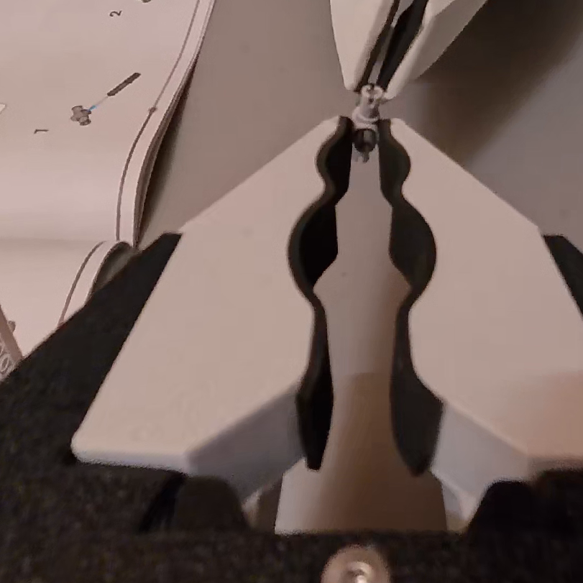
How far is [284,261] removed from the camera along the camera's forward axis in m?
0.092

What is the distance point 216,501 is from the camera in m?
0.065

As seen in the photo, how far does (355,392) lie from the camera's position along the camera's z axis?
173 mm

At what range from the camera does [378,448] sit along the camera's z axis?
0.166 meters

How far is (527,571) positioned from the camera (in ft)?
0.177

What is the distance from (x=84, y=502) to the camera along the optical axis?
0.223 ft

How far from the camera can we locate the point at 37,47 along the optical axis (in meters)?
0.264

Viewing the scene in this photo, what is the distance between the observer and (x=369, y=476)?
0.537 feet

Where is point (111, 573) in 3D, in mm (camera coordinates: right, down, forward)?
(-15, 24, 58)

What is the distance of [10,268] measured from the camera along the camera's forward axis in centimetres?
19.7

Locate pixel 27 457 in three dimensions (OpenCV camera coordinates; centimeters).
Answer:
(-2.8, 1.7, 7.2)
